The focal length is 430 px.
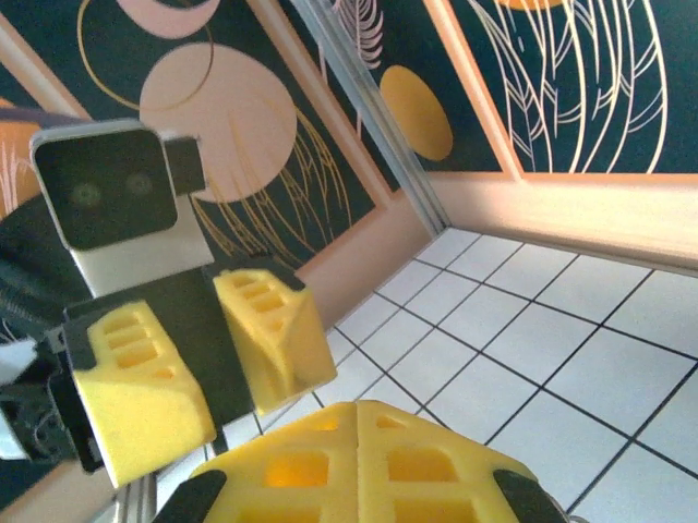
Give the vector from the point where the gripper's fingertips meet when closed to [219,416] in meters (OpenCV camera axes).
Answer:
(-0.056, 0.028, 0.085)

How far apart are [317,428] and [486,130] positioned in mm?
615

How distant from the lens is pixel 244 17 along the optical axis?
698 mm

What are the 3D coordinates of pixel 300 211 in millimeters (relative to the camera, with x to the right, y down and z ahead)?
(-89, -100, 797)

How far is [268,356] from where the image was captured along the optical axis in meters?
0.127

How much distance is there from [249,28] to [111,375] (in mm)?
734

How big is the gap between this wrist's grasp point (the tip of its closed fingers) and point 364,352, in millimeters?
603

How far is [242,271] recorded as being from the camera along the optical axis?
16.7 centimetres

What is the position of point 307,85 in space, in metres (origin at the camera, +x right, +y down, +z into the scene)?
(-0.074, -0.319, 0.758)

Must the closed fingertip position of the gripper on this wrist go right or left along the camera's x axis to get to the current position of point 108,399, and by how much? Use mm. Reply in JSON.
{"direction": "left", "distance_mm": 63}

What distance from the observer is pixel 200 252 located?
0.623 ft

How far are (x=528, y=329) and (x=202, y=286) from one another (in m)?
0.459

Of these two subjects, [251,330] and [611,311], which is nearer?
[251,330]

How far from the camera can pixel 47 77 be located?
0.613 metres

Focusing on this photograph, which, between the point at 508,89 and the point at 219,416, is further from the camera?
the point at 508,89

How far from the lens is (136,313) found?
143 millimetres

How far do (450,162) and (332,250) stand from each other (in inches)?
10.65

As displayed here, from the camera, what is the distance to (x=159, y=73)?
66.8 cm

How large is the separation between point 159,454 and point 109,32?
28.54 inches

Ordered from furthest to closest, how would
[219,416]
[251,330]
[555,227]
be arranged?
[555,227] → [219,416] → [251,330]

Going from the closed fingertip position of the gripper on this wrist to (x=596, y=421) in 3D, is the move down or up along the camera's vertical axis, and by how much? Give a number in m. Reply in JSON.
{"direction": "down", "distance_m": 0.110}

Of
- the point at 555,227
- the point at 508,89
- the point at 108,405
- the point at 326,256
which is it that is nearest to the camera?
the point at 108,405

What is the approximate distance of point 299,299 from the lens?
141mm

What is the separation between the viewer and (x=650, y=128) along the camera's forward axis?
42.0 cm

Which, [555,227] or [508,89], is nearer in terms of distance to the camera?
[508,89]

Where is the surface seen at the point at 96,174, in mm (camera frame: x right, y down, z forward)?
(-91, -33, 153)

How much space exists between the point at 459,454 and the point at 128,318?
0.387ft
